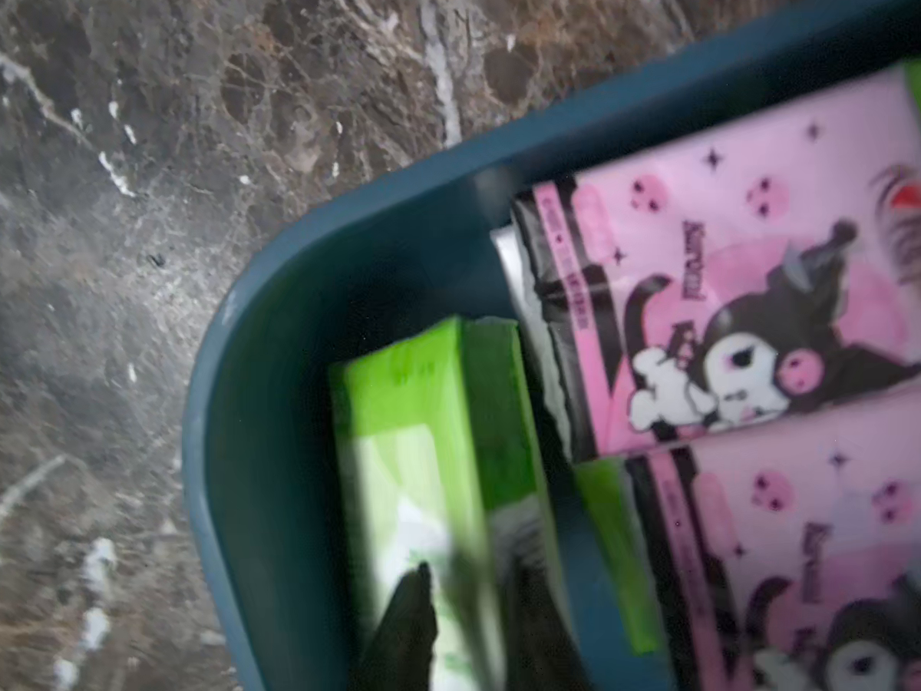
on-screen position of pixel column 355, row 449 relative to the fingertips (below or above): above
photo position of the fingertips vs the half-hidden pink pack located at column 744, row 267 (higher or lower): lower
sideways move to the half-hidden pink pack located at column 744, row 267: right: 4.9 cm
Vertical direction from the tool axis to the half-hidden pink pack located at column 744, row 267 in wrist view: up
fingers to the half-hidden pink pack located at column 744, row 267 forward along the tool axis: 2.3 cm
